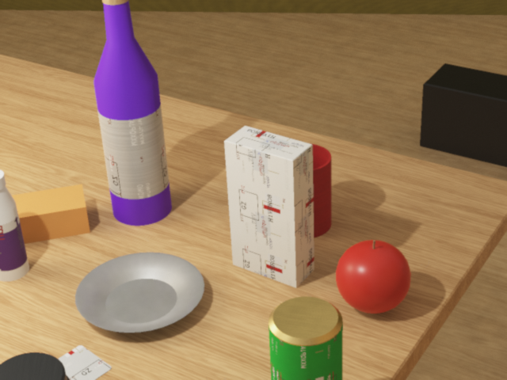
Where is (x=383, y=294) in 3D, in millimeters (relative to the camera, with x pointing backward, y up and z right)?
(-989, -108, 135)

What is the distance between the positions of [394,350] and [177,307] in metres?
0.24

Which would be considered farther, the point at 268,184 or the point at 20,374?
the point at 268,184

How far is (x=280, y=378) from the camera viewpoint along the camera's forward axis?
850mm

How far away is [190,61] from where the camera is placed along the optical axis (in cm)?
389.6

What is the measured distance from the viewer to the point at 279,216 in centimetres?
103.5

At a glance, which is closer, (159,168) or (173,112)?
(159,168)

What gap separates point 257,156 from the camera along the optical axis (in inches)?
39.83

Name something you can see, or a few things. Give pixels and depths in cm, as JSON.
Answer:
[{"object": "box", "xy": [271, 204], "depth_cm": 103.4}]

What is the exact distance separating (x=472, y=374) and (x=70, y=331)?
1473 millimetres

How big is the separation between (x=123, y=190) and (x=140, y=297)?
16.3 centimetres

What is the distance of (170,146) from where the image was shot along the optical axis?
1.37 m

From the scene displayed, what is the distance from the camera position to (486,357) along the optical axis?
7.636 feet

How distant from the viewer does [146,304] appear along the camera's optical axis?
1.06 metres

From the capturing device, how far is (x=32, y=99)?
1518 mm

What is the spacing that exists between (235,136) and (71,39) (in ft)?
10.69

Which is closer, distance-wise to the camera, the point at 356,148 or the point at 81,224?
the point at 81,224

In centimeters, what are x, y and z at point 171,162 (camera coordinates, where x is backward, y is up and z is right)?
(-132.7, 3.8, -11.4)
